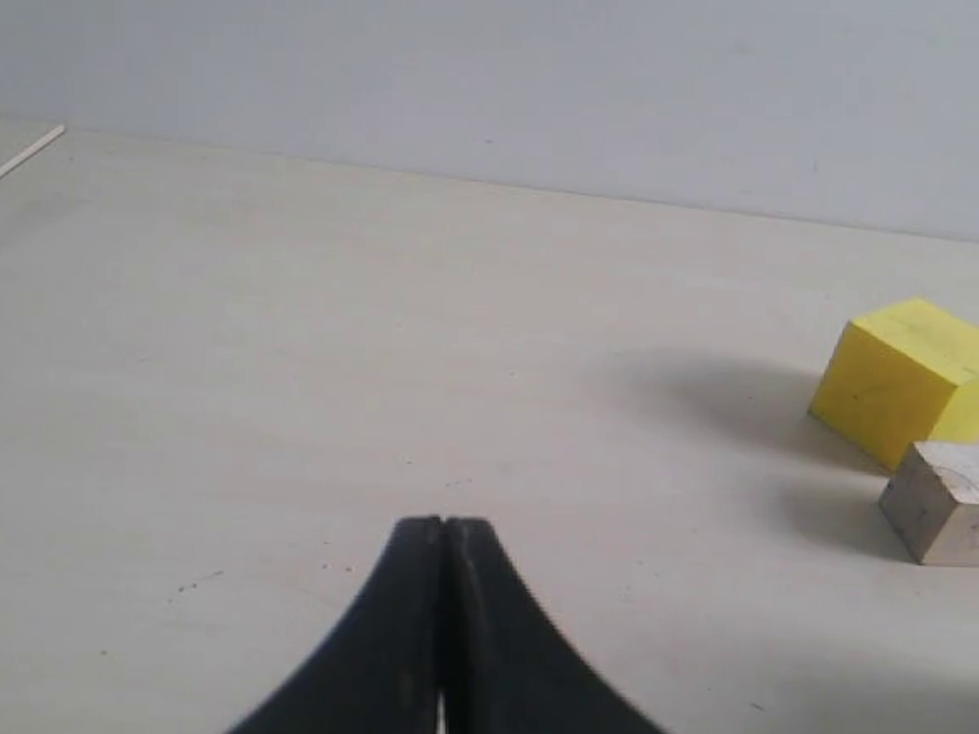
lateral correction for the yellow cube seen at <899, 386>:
right
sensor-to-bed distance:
not in this picture
